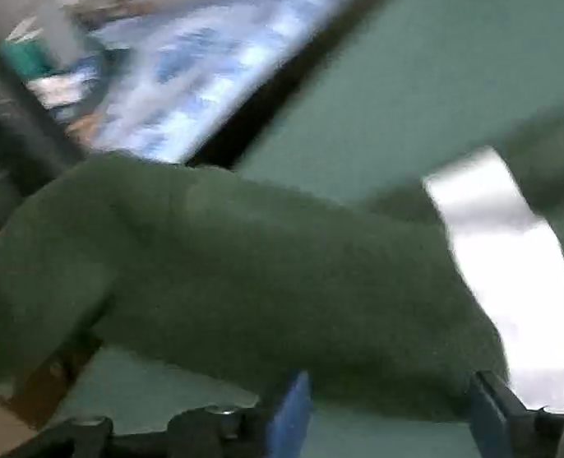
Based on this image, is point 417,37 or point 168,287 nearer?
point 168,287

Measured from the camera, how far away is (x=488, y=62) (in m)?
0.279

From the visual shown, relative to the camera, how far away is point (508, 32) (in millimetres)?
289

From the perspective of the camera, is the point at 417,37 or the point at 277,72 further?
the point at 277,72

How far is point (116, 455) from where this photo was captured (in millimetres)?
88

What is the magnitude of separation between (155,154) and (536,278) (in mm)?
320

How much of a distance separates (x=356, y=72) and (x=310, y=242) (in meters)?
0.165

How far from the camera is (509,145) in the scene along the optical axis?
22.7cm

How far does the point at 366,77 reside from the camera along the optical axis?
32.6 cm

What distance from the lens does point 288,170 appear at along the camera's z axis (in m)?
0.300

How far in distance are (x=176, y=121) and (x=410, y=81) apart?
0.691ft

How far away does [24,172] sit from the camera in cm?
43.7

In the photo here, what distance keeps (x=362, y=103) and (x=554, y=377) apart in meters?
0.190

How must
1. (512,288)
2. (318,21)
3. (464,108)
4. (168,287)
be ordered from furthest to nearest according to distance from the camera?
(318,21) > (464,108) > (168,287) > (512,288)

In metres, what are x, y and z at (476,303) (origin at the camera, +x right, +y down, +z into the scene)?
(0.057, 0.022, 0.176)

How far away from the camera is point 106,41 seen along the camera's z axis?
0.694m

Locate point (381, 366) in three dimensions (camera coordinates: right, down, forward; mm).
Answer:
(29, 41, 181)

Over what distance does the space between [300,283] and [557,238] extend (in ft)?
0.276

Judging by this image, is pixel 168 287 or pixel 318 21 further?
pixel 318 21

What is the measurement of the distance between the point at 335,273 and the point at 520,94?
127 millimetres

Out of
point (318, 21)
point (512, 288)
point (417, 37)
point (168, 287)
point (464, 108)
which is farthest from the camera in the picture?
point (318, 21)

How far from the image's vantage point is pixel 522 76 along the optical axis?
0.258 metres

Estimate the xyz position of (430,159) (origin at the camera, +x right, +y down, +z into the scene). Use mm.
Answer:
(61, -29, 250)
